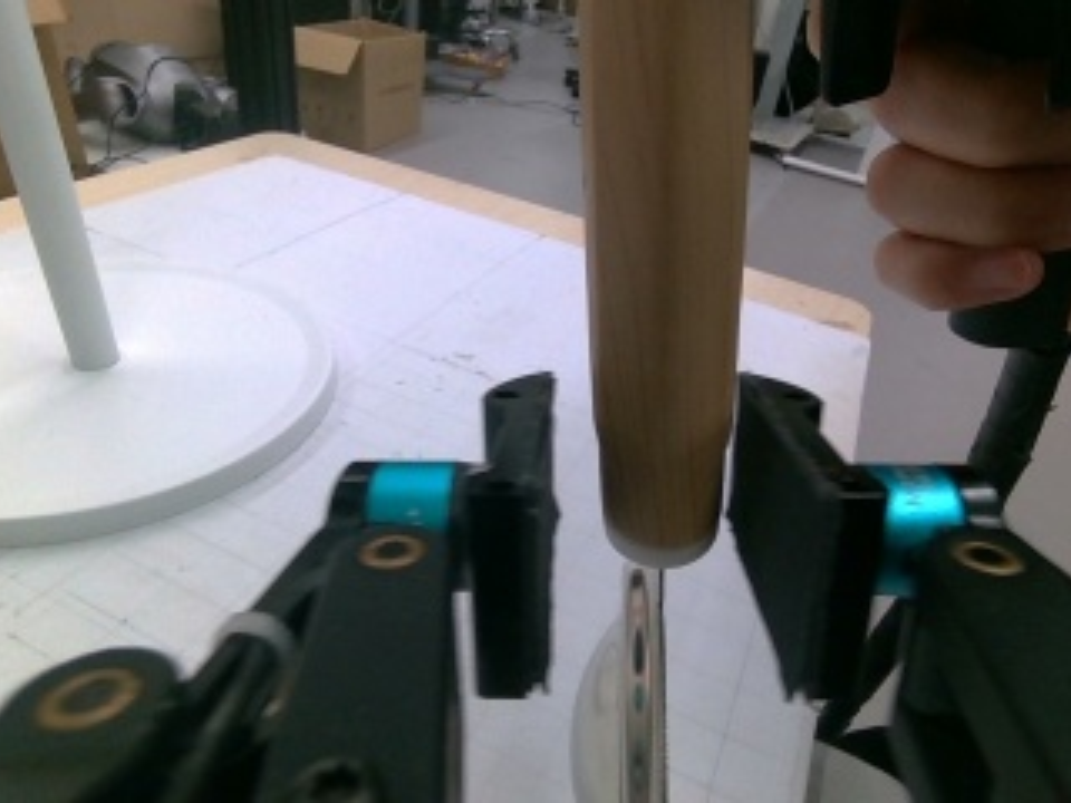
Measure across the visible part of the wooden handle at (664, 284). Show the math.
Actual size ≈ 1.8 cm
Endpoints: (590, 284), (737, 284)
Size in the image = 737 - 590 = 147 px
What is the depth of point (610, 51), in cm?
7.5
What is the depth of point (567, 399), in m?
0.376
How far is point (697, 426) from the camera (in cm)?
9.3
